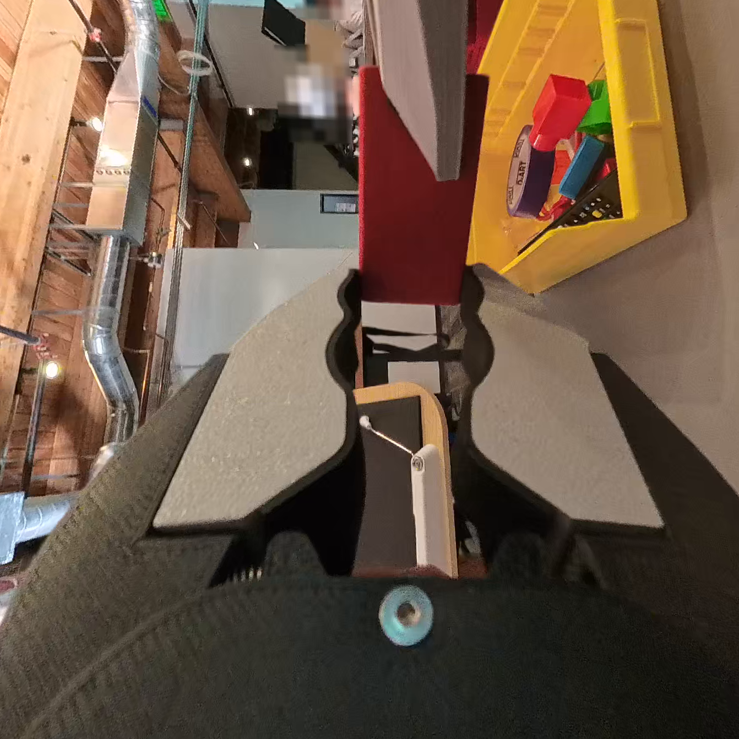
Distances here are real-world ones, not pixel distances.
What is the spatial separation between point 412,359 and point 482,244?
1.60 meters

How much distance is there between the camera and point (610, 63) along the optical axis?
0.845 feet

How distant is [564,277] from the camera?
439 millimetres

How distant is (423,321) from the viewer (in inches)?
192.61

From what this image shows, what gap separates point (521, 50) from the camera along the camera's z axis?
350 mm

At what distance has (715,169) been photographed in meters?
0.24

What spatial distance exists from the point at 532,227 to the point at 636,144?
0.768 ft

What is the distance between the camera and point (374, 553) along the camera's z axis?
436mm

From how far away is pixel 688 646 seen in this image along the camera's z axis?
4.9 cm

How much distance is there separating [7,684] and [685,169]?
37.0cm

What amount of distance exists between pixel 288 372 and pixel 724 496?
0.246 feet

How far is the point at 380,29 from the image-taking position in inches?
3.08

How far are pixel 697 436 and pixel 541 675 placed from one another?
0.32 m

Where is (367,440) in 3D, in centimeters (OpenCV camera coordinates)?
(0.1, 6.4, 46.2)

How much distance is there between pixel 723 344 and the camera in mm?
255

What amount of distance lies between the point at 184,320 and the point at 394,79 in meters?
5.27

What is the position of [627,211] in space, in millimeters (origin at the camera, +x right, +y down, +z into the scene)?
(165, -103, 257)

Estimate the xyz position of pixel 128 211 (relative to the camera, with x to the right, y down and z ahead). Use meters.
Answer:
(-1.792, -1.231, 3.373)
